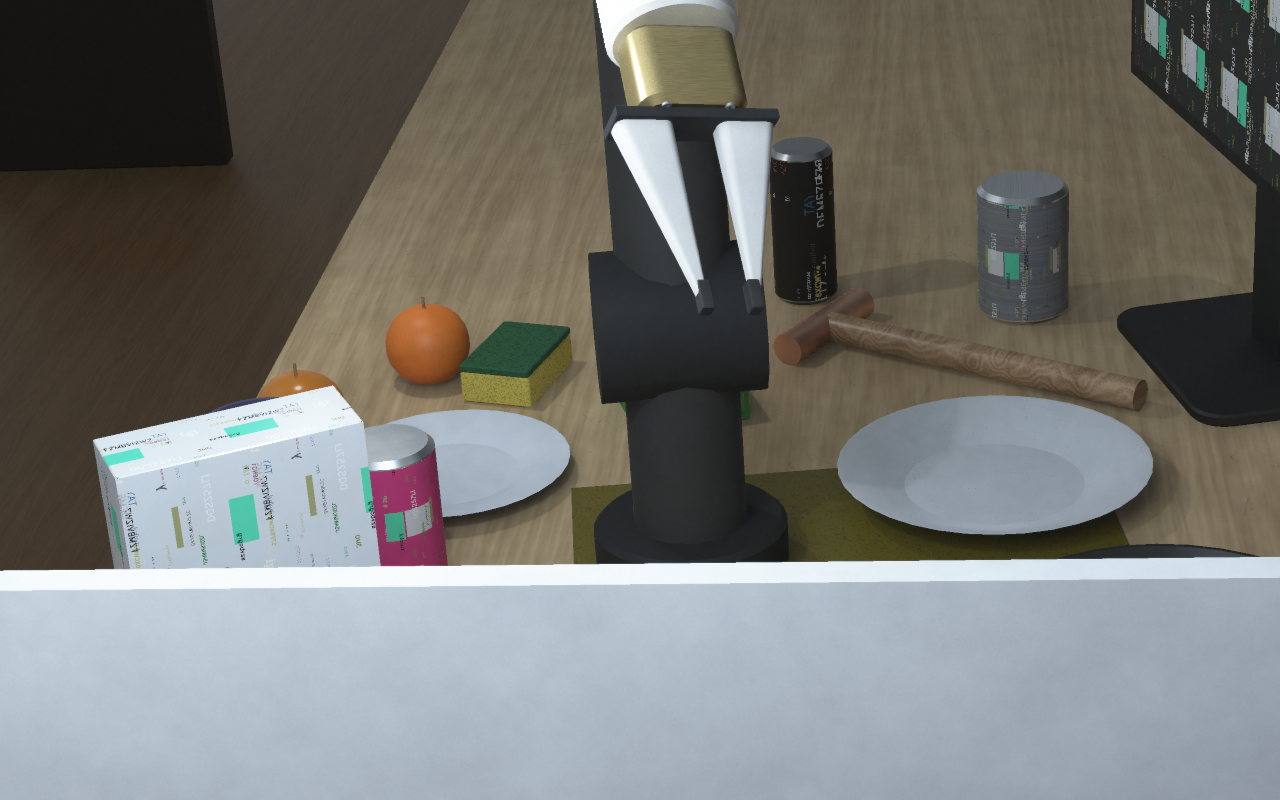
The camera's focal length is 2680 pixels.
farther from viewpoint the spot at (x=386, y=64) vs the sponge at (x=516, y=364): The spot at (x=386, y=64)
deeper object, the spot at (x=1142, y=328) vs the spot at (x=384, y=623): The spot at (x=1142, y=328)
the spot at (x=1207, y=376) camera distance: 2.06 metres
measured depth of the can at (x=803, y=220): 2.22 metres
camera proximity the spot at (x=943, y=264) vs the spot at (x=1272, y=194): The spot at (x=1272, y=194)
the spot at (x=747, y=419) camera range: 2.06 metres
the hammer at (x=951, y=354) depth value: 2.10 metres
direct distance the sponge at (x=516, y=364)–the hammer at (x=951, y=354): 0.34 metres
